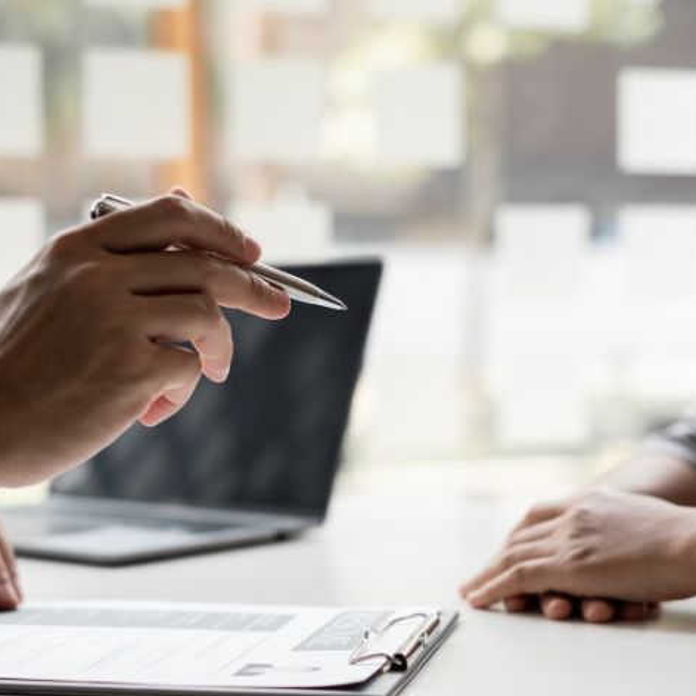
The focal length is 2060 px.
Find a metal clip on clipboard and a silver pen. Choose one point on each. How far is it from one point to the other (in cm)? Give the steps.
Metal clip on clipboard: at (404, 648), depth ~ 81.9 cm
Silver pen: at (258, 267), depth ~ 88.7 cm
Offset across the image ~ 16.6 cm
Depth offset = 88.7 - 81.9 = 6.8 cm
Total distance = sqrt(offset across the image**2 + depth offset**2) = sqrt(16.6**2 + 6.8**2) = 17.9 cm
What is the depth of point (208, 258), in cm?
86.3
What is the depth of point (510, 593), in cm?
96.0
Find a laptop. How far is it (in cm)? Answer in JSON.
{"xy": [224, 444], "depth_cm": 130.8}
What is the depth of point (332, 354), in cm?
126.7
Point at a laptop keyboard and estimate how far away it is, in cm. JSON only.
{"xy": [131, 522], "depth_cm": 126.4}
